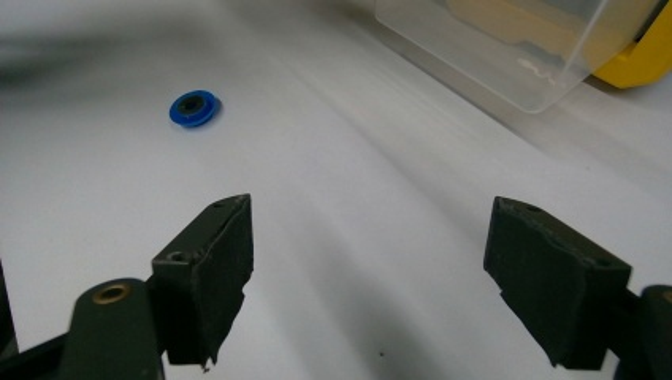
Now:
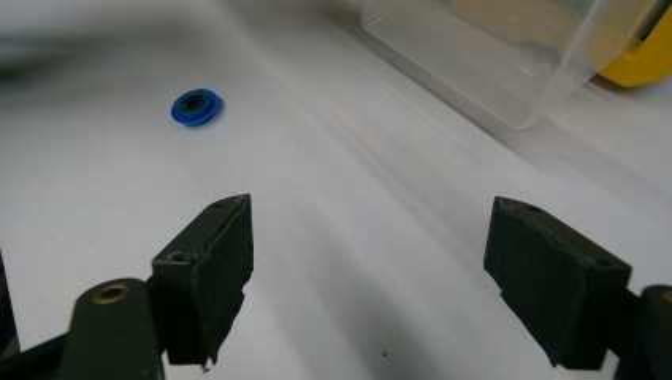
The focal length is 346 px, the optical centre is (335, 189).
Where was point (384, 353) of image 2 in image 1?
[381, 353]
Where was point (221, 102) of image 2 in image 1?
[219, 103]
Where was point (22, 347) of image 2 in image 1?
[21, 348]
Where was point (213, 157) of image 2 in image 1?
[212, 158]
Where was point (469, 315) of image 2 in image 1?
[468, 314]
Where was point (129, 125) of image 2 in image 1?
[128, 127]
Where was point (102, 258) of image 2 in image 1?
[101, 259]
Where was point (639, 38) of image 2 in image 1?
[633, 40]
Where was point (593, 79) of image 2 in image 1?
[589, 80]
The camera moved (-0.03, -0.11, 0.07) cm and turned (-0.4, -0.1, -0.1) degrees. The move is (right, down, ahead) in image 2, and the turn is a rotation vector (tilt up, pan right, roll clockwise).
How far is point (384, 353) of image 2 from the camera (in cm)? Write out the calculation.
In image 1: (381, 353)
Lens distortion: small
Without the rotation = (381, 353) rotated by (0.4, 0.1, 0.1) degrees = (381, 350)
Shift in x = 381 - 384 = -3 px, too small to triangulate
Depth by eye ≈ 13.5 cm
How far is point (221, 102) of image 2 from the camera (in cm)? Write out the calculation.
In image 1: (219, 103)
Lens distortion: small
Without the rotation = (219, 103) rotated by (0.4, 0.1, 0.1) degrees = (220, 100)
Shift in y = 100 - 102 = -2 px, too small to triangulate
Depth by eye ≈ 22.3 cm
